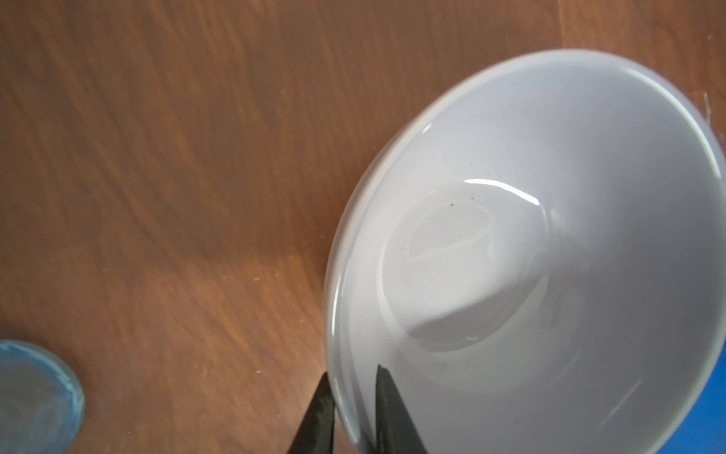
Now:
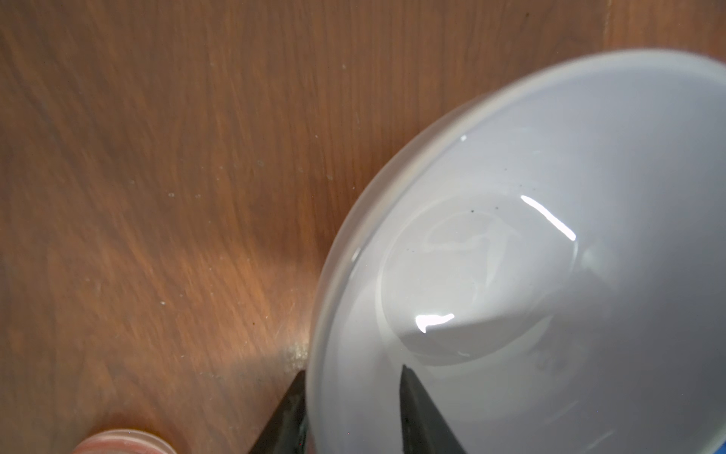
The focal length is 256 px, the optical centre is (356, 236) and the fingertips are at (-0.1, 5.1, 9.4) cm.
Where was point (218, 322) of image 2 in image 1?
[305, 377]
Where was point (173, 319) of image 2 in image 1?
[268, 384]
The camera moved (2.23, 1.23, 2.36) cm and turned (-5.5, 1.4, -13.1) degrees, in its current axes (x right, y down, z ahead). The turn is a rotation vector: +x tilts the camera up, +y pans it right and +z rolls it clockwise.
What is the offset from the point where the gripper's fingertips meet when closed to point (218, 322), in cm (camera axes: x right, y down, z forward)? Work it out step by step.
Same point in image 1: (305, 377)
Lens distortion: small
Corrected for the turn = (305, 377) rotated by (5.5, -1.4, 13.1) degrees = (274, 332)
Disparity in x = 274 - 218 = 56 px
Pixels from centre = 274 - 356 = -82 px
Depth = (focal length * move right - pixels from centre * move ahead) / disparity = (256 * 2.23 - (-82) * 2.36) / 56 = (570.88 - (-193.52)) / 56 = 764.4 / 56 = 13.7 cm
Right of the camera ~ -7.4 cm
Down from the camera ~ 4.3 cm
From the fingertips = (right, down, depth) - fingertips = (-7.4, 4.3, 13.7) - (-0.1, 5.1, 9.4) = (-7.3, -0.8, 4.3) cm
Would closing now pinch that exact spot? no
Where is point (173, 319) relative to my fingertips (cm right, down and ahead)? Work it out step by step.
Same point in image 1: (268, 384)
Lens distortion: small
Corrected for the turn = (268, 384) rotated by (5.5, -1.4, 13.1) degrees = (238, 331)
Disparity in x = 238 - 173 = 65 px
Pixels from centre = 238 - 356 = -118 px
Depth = (focal length * move right - pixels from centre * move ahead) / disparity = (256 * 2.23 - (-118) * 2.36) / 65 = (570.88 - (-278.48)) / 65 = 849.36 / 65 = 13.1 cm
Right of the camera ~ -9.4 cm
Down from the camera ~ 4.0 cm
From the fingertips = (right, down, depth) - fingertips = (-9.4, 4.0, 13.1) - (-0.1, 5.1, 9.4) = (-9.3, -1.1, 3.7) cm
Would closing now pinch that exact spot? no
